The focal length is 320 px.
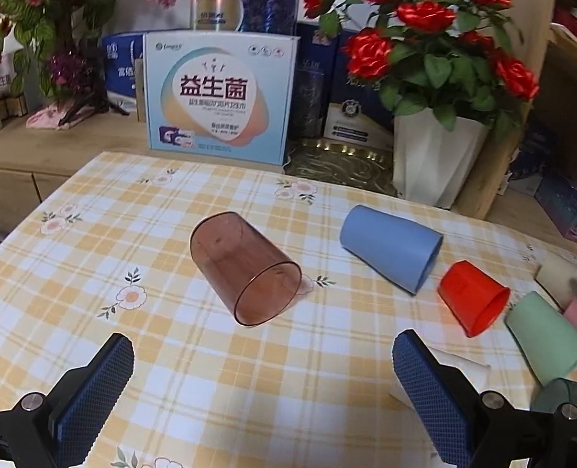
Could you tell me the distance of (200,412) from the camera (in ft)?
0.679

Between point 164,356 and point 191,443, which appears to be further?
point 164,356

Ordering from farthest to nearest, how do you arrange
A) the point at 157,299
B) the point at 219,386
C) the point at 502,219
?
the point at 502,219 > the point at 157,299 > the point at 219,386

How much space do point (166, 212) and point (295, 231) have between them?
0.165 m

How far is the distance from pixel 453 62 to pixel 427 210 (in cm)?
24.9

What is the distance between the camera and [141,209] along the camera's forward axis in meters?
0.386

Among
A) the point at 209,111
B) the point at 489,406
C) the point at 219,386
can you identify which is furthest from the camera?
the point at 209,111

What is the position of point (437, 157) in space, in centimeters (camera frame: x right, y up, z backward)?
(23.5, 11.9, -45.8)

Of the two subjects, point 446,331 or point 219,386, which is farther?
point 446,331

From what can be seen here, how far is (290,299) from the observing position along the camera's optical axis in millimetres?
291

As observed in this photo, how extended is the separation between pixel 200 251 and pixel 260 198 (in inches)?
7.01

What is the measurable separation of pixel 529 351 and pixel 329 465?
0.251m

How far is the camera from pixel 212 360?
0.245 m

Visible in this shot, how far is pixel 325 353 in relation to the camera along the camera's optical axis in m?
0.266

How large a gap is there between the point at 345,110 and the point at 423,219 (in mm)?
339

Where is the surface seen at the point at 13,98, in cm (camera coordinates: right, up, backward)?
(-89.1, 46.4, -69.9)

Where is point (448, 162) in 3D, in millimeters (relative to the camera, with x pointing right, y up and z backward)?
(255, 113, -456)

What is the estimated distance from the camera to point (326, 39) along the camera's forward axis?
22.74 inches

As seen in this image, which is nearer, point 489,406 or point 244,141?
point 489,406

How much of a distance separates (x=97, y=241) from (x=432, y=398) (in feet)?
1.202

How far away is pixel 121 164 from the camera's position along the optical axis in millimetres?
475

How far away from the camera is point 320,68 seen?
0.614m

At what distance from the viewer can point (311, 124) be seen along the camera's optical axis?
660 mm
